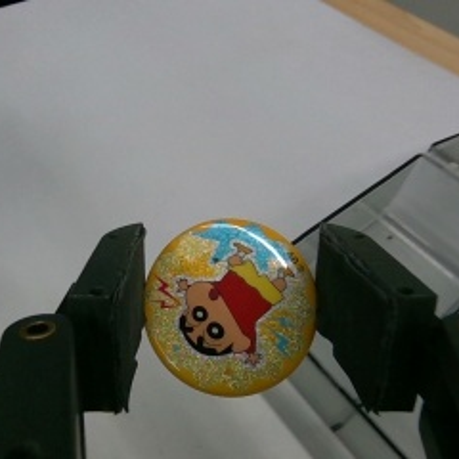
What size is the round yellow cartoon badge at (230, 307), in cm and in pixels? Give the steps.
Actual size ≈ 3.8 cm
Edge pixels: (230, 218), (230, 394)
Size in pixels = 394 − 218 = 176 px
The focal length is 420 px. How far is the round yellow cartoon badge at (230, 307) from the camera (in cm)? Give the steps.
Distance from the camera = focal length × actual size / size in pixels = 420 × 3.8 / 176 = 9.1 cm
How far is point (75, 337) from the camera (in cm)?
7.0
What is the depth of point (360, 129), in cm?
28.5
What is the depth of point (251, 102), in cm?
30.0
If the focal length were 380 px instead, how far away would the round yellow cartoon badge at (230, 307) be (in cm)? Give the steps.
Distance from the camera = focal length × actual size / size in pixels = 380 × 3.8 / 176 = 8.2 cm
